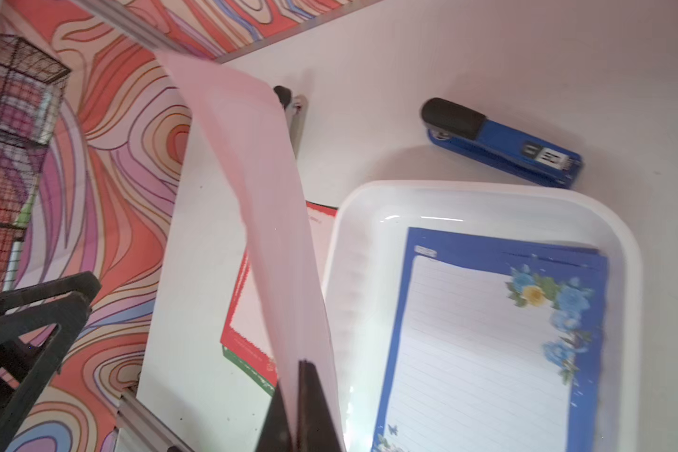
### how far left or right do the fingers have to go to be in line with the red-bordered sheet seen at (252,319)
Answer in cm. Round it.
Left 9 centimeters.

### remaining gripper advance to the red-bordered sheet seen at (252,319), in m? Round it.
0.32 meters.

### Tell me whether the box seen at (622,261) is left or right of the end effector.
Right.

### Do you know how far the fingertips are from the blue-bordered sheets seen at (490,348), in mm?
300 millimeters.

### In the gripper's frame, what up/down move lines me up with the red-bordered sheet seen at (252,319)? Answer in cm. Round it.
Down 30 centimeters.

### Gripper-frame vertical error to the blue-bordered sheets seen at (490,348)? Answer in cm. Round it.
Down 18 centimeters.

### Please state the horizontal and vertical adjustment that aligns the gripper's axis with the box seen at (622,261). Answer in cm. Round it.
Right 23 centimeters; down 5 centimeters.

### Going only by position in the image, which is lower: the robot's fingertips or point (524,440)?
Point (524,440).

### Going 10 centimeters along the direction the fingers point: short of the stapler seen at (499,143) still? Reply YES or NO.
YES.

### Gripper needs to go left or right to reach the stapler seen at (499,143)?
Right.

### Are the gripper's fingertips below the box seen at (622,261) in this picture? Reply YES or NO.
YES.

